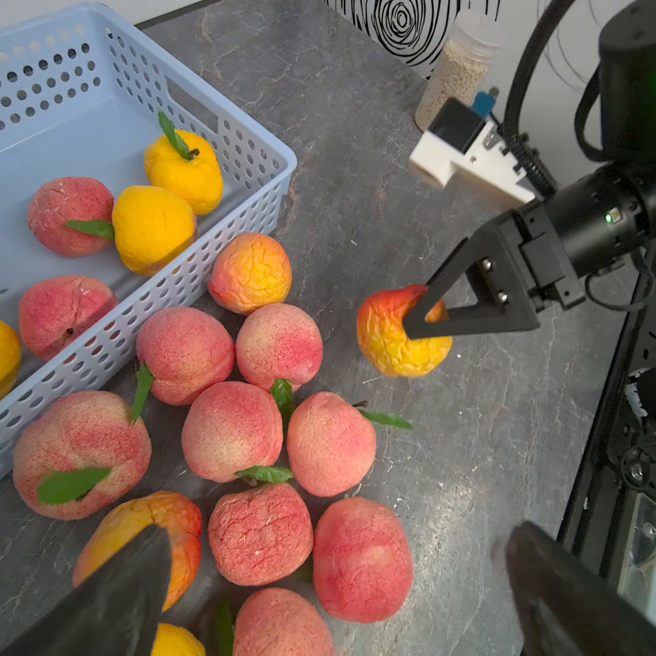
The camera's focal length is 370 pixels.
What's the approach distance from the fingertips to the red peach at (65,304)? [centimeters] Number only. 17.6
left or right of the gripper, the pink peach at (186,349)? left
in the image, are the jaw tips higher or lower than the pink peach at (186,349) lower
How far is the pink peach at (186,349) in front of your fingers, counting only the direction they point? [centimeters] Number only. 16.2
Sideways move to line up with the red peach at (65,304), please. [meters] 0.191 left
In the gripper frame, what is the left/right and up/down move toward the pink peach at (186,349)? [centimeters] 10.6 left, 3.9 down
